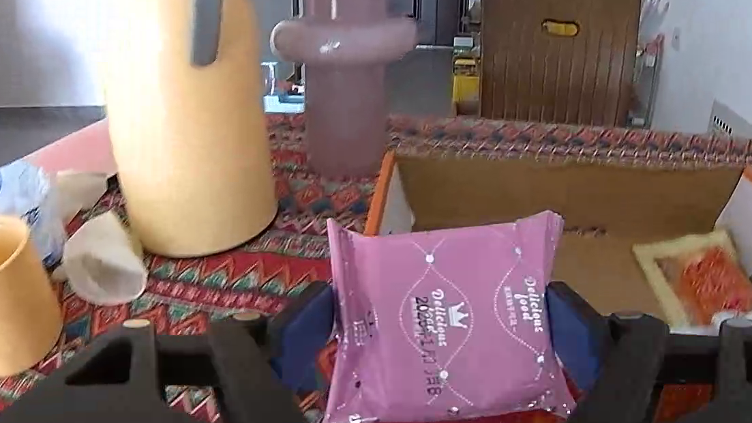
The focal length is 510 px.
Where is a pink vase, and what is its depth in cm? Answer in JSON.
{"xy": [344, 68], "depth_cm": 48.0}
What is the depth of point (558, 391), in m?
0.131
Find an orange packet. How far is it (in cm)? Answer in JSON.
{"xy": [712, 283], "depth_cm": 33.8}
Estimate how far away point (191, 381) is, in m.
0.087
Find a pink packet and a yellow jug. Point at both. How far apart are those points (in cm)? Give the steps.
Pink packet: at (446, 321), depth ~ 13.7 cm
Yellow jug: at (191, 68), depth ~ 31.9 cm
Gap in the image plane ~ 20.7 cm
Depth gap = 31.9 - 13.7 = 18.2 cm
Straight-line distance = sqrt(gap in the image plane**2 + depth gap**2) = sqrt(20.7**2 + 18.2**2) = 27.6 cm
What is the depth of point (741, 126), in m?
1.344
